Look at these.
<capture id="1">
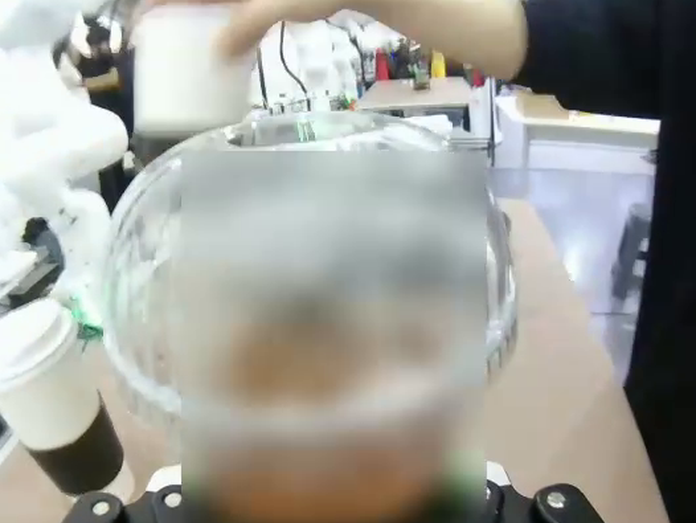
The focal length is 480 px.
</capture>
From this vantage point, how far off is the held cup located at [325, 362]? The depth is 82 millimetres.
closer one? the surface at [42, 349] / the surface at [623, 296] The surface at [42, 349].
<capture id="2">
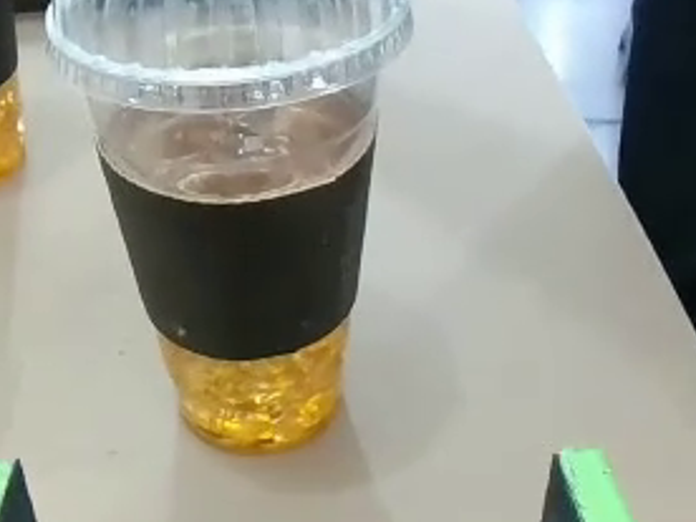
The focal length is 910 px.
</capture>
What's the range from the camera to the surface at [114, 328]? I'd say 339 millimetres.
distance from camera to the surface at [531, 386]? 316 millimetres.
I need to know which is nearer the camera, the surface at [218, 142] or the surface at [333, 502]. The surface at [218, 142] is closer.
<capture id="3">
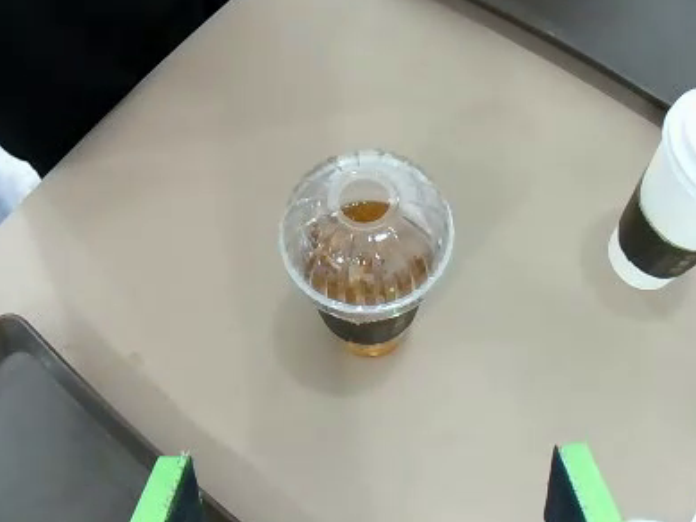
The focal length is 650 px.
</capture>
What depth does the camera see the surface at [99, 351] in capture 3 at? Close to 469 millimetres.
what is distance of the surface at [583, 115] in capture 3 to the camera I'd estimate 539 millimetres.
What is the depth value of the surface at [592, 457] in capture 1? Its depth is about 330 millimetres.
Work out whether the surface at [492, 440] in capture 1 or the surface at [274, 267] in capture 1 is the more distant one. Farther: the surface at [492, 440] in capture 1
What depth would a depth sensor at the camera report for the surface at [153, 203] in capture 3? Roughly 519 millimetres from the viewpoint.
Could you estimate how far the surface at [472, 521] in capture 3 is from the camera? Somewhere near 413 millimetres.
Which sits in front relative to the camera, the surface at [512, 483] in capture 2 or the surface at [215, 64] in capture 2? Pretty sure it's the surface at [215, 64] in capture 2.
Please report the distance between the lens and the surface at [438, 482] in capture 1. About 85 millimetres.
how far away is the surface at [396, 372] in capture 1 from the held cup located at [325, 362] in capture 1 Estimated: 13 millimetres.
